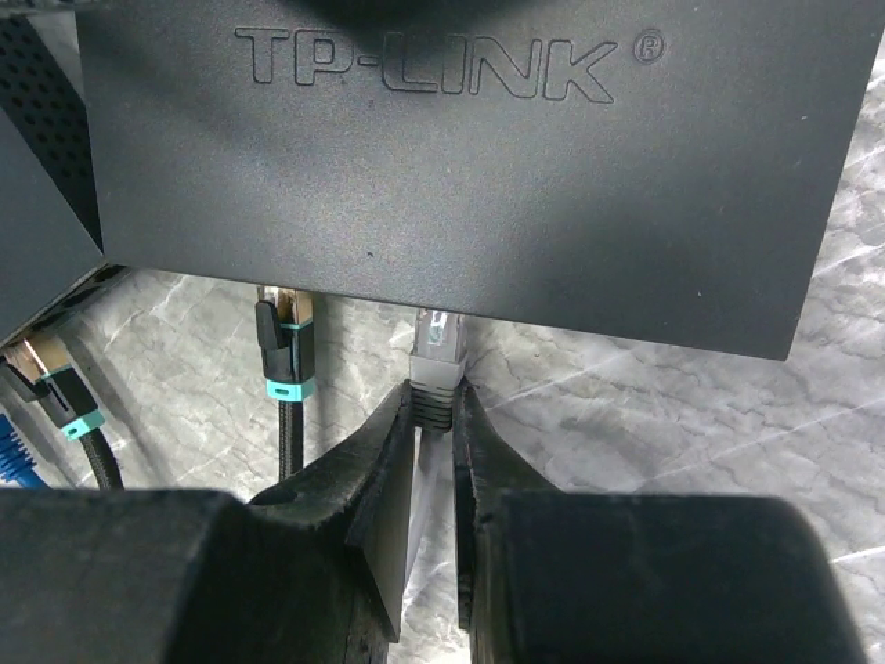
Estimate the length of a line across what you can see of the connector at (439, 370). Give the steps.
Physical span: about 1.4 cm
Edges: (411, 367), (463, 374)
Apparent span = sqrt((463 - 411)^2 + (374 - 367)^2) = 52 px
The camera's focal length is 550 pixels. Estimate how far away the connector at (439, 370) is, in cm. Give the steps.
Depth = focal length * physical span / apparent span = 550 * 1.4 / 52 = 14.8 cm
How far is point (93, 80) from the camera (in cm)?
11.5
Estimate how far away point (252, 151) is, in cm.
11.4
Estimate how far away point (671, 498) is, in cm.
3.4
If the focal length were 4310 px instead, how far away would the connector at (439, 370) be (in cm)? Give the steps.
Depth = focal length * physical span / apparent span = 4310 * 1.4 / 52 = 116.0 cm
